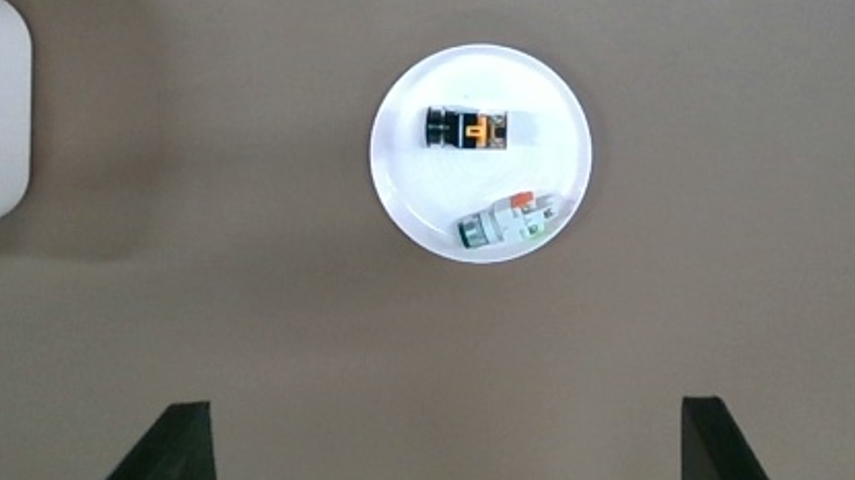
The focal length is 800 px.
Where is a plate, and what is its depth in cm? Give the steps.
Pixel: (427, 184)
Edge pixels: (371, 154), (590, 154)
Size in the image = 590 - 371 = 219 px
Physical size ≈ 18.3 cm
Depth = focal length × physical size / size in the image = 800 × 18.3 / 219 = 66.8 cm
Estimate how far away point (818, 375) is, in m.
0.706
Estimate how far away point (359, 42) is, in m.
0.673
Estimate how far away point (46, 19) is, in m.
0.674
